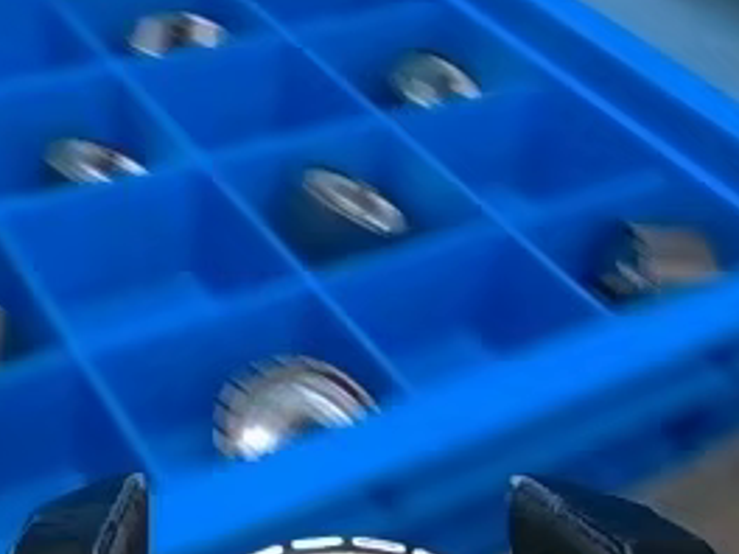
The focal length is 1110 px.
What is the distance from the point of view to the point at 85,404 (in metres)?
0.212

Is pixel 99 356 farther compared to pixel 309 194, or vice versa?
pixel 309 194

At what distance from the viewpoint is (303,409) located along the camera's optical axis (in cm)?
22.1

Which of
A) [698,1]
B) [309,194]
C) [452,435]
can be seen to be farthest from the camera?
[698,1]

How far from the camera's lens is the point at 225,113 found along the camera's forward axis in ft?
1.040

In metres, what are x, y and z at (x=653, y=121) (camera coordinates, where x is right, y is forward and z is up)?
(0.071, 0.302, 0.038)

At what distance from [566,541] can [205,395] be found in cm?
15.6

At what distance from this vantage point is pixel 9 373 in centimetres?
20.6

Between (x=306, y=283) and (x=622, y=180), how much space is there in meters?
0.103

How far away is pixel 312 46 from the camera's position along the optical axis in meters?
0.334

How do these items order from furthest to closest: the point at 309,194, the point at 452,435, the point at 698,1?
the point at 698,1
the point at 309,194
the point at 452,435

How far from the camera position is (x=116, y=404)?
0.206 meters

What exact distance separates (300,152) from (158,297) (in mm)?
52

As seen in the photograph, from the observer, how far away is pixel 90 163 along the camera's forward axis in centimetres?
27.4

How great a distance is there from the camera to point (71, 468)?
0.224 metres

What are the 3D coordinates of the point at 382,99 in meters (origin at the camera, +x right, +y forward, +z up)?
(0.003, 0.337, 0.051)

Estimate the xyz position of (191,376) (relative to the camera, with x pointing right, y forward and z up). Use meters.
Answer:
(-0.038, 0.233, -0.021)

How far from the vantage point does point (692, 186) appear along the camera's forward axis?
0.953 ft

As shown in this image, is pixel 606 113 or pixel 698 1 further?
pixel 698 1

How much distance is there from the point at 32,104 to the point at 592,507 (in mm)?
230

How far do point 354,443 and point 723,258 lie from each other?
139mm
